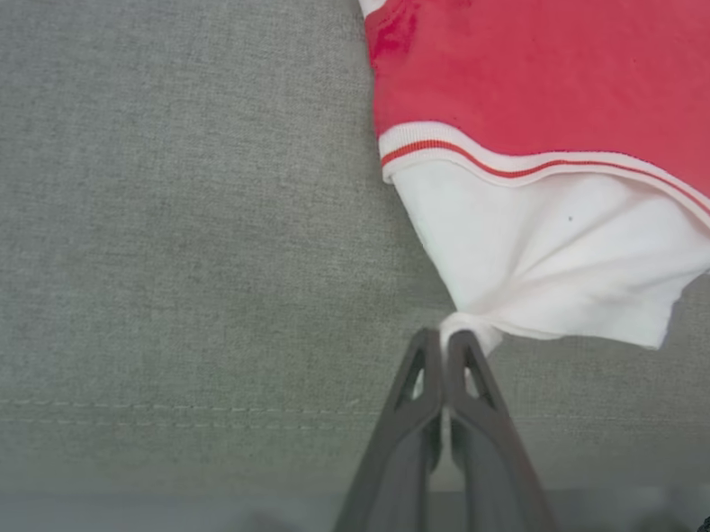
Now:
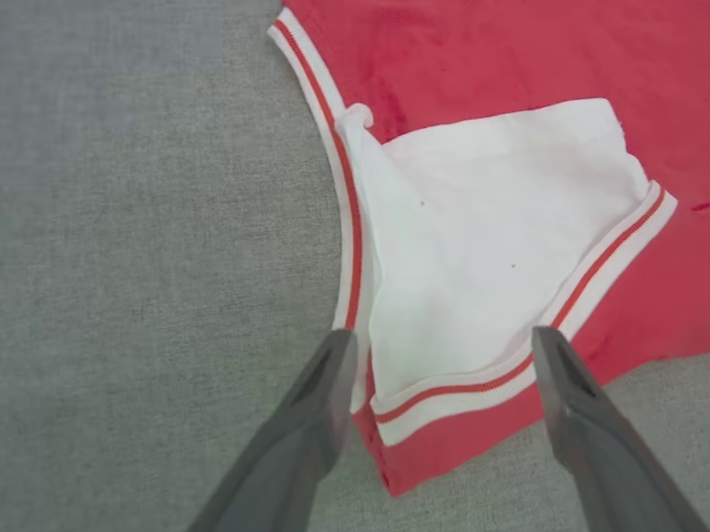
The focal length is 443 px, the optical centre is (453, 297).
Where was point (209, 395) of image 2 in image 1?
out of view
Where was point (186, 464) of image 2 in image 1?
[215, 31]
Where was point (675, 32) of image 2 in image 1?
out of view
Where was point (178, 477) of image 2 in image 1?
[205, 37]
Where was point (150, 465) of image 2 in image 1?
[185, 21]
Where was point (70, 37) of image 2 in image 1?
out of view
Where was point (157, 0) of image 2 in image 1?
out of view
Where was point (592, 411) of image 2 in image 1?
on the gripper
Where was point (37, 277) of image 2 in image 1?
out of view
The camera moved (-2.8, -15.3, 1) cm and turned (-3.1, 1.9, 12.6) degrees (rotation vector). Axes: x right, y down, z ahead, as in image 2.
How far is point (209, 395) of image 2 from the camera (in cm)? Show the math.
Match in image 1: out of view, so can't triangulate
Depth ~ 16.2 cm
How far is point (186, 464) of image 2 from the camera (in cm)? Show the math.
Match in image 1: (215, 31)
Lens distortion: too large to triangulate
Depth ~ 15.6 cm
